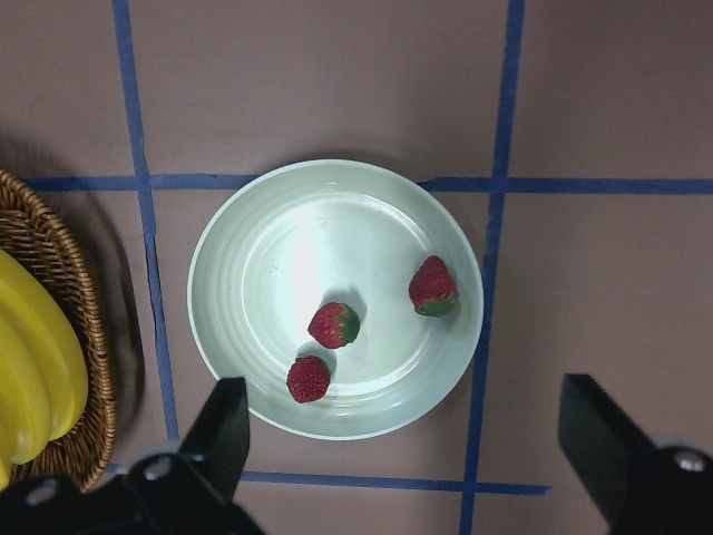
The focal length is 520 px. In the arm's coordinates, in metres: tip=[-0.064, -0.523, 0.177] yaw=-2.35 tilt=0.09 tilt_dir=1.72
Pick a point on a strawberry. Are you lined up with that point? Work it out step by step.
Strawberry: pixel (431, 289)
Spot straight below the gripper: (405, 242)
Gap right in the picture ≈ 0.017 m
Gap up in the picture ≈ -0.024 m
Picture right, in the arm's axes = (cos(yaw), sin(yaw)) = (cos(-2.35), sin(-2.35)) = (-0.703, -0.711)
Picture up, in the arm's axes = (-sin(yaw), cos(yaw)) = (0.711, -0.703)
Move = gap right · picture right + gap up · picture up = 0.017 · (-0.703, -0.711) + (-0.024) · (0.711, -0.703) = (-0.029, 0.005) m
Goal = tip + move = (-0.064, -0.523) + (-0.029, 0.005) = (-0.093, -0.518) m
Length of the move = √((-0.029)² + 0.005²) = 0.029 m
Lined up (within 0.02 m)? 0.029 ≥ 0.02, so no
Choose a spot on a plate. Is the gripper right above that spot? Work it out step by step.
Plate: pixel (318, 233)
Spot straight below the gripper: (405, 242)
Gap right in the picture ≈ -0.057 m
Gap up in the picture ≈ 0.007 m
Picture right, in the arm's axes = (cos(yaw), sin(yaw)) = (cos(-2.35), sin(-2.35)) = (-0.703, -0.711)
Picture up, in the arm's axes = (-sin(yaw), cos(yaw)) = (0.711, -0.703)
Move = gap right · picture right + gap up · picture up = -0.057 · (-0.703, -0.711) + 0.007 · (0.711, -0.703) = (0.045, 0.036) m
Goal = tip + move = (-0.064, -0.523) + (0.045, 0.036) = (-0.019, -0.487) m
Length of the move = √(0.045² + 0.036²) = 0.058 m
Lined up (within 0.02 m)? 0.058 ≥ 0.02, so no
